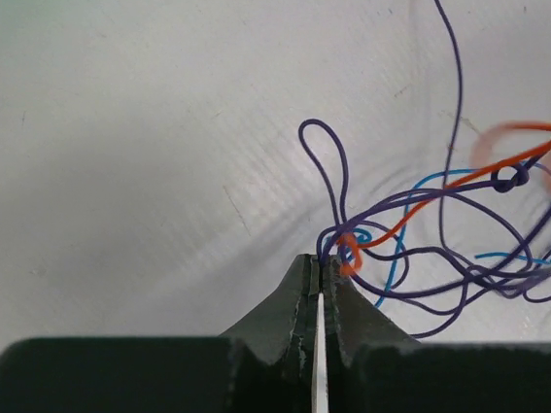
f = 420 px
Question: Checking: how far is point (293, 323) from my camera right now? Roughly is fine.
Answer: 0.09 metres.

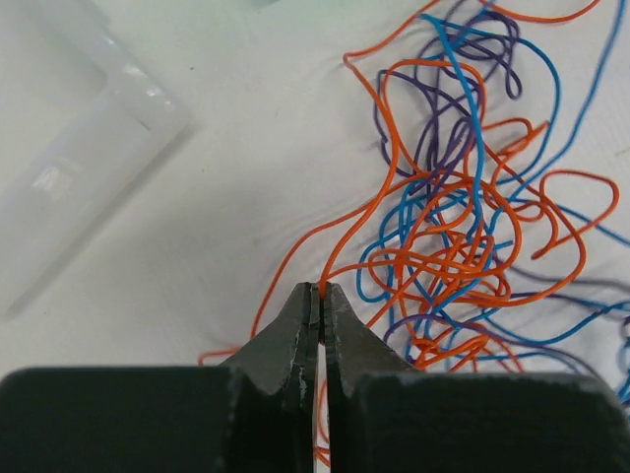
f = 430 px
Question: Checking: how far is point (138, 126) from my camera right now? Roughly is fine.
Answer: 0.16 metres.

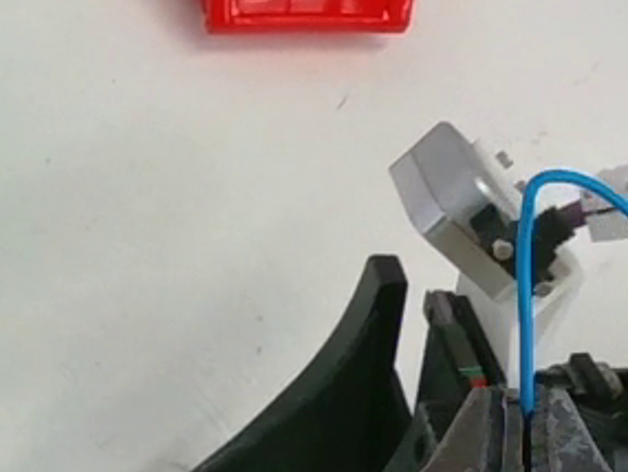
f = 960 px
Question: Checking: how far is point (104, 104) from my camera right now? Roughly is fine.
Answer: 0.53 metres.

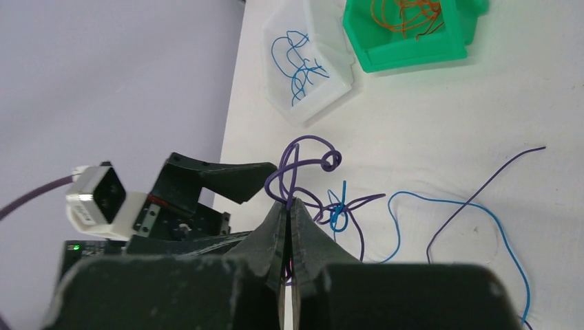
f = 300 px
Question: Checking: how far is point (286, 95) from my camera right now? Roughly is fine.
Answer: 0.46 metres.

